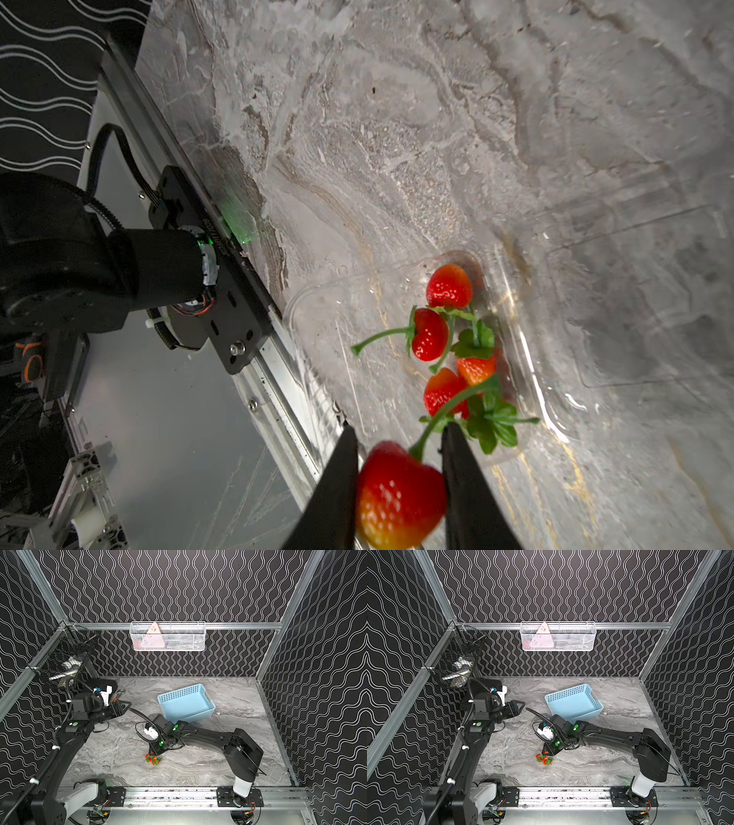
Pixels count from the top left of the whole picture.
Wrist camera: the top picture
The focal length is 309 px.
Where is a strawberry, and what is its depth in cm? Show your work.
Position in the image: (399, 496)
Edge pixels: (357, 477), (434, 529)
Size in pixels = sqrt((434 - 357)^2 + (529 - 477)^2) = 93 px
Physical size: about 2.2 cm
Depth = focal length * physical size / size in pixels = 309 * 2.2 / 93 = 7.3 cm
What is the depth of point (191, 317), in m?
0.302
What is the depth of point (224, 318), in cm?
27.6
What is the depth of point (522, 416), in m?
0.168
